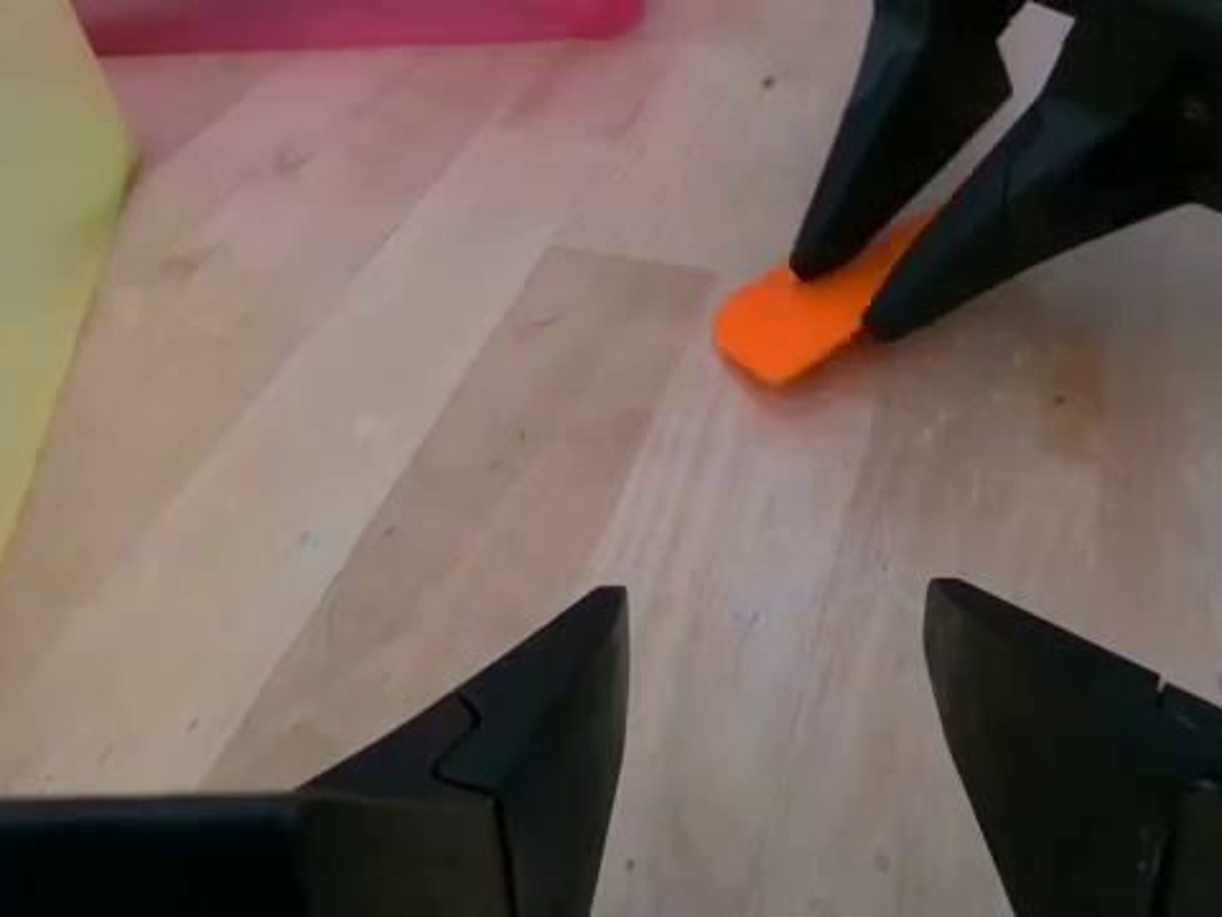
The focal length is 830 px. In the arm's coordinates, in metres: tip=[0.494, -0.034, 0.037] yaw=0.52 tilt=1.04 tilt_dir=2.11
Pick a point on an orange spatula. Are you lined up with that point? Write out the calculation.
Orange spatula: at (785, 319)
Going straight down, the gripper lands at: (759, 729)
Error right in the image ≈ 0.011 m
Error up in the image ≈ 0.095 m
Image right, in the arm's axes = (cos(yaw), sin(yaw)) = (cos(0.52), sin(0.52)) = (0.868, 0.497)
Image up, in the arm's axes = (-sin(yaw), cos(yaw)) = (-0.497, 0.868)
Move = error right × image right + error up × image up = 0.011 × (0.868, 0.497) + 0.095 × (-0.497, 0.868) = (-0.038, 0.088) m
Target = tip + move = (0.494, -0.034) + (-0.038, 0.088) = (0.456, 0.054) m
Distance to move = √((-0.038)² + 0.088²) = 0.096 m
Lined up (within 0.02 m)? 0.096 ≥ 0.02, so no
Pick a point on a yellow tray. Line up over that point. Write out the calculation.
Yellow tray: at (1, 136)
Going straight down, the gripper lands at: (759, 729)
Error right in the image ≈ -0.177 m
Error up in the image ≈ 0.130 m
Image right, in the arm's axes = (cos(yaw), sin(yaw)) = (cos(0.52), sin(0.52)) = (0.868, 0.497)
Image up, in the arm's axes = (-sin(yaw), cos(yaw)) = (-0.497, 0.868)
Move = error right × image right + error up × image up = -0.177 × (0.868, 0.497) + 0.130 × (-0.497, 0.868) = (-0.218, 0.025) m
Target = tip + move = (0.494, -0.034) + (-0.218, 0.025) = (0.276, -0.009) m
Distance to move = √((-0.218)² + 0.025²) = 0.219 m
Lined up to begin with (within 0.02 m)? 0.219 ≥ 0.02, so no
